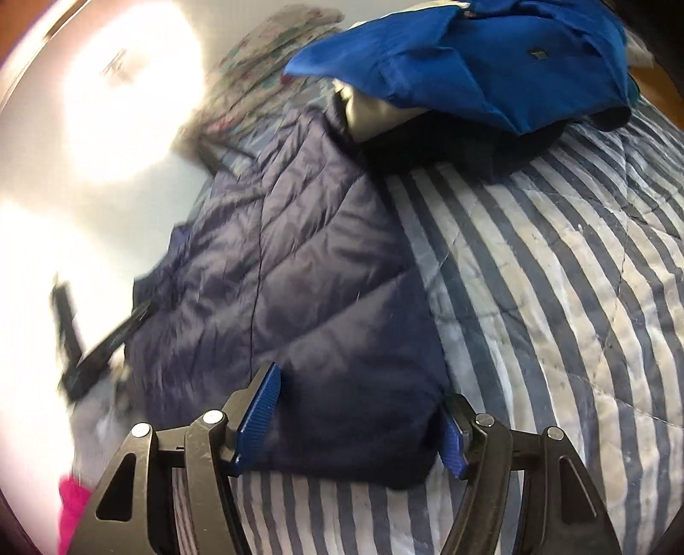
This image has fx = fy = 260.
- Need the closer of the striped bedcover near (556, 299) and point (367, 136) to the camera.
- the striped bedcover near (556, 299)
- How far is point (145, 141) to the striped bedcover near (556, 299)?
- approximately 105.9 centimetres
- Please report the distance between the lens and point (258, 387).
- approximately 9.7 centimetres
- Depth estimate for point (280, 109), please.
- approximately 72.2 centimetres
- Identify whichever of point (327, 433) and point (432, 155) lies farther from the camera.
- point (432, 155)
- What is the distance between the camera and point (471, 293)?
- approximately 13.2 centimetres
